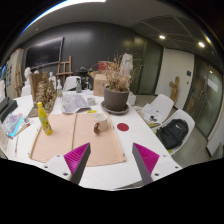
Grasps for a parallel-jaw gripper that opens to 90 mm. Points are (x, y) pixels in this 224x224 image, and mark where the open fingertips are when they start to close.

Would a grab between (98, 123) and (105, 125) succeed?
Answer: No

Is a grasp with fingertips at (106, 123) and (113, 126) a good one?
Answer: No

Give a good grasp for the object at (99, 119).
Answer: [[94, 123], [107, 121]]

